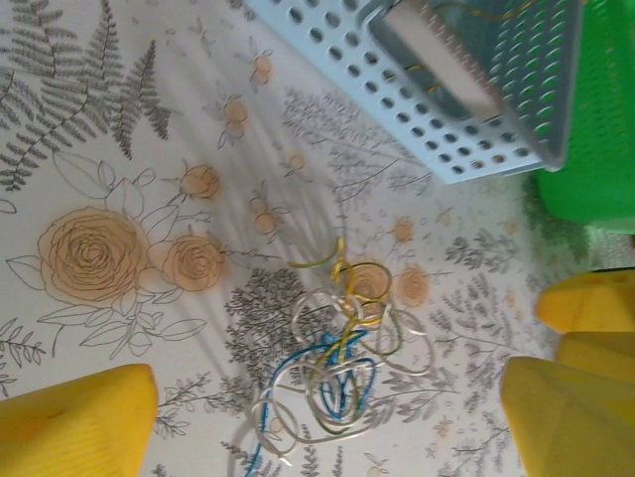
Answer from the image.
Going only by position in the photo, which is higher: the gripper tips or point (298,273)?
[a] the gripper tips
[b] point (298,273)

b

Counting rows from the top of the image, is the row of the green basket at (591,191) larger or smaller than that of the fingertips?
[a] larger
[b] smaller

b

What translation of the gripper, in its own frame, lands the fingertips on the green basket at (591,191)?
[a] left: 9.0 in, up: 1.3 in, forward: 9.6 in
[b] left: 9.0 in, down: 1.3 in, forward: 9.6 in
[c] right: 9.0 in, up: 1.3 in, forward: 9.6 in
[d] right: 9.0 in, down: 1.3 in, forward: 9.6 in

d

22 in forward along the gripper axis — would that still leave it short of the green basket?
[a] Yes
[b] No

b

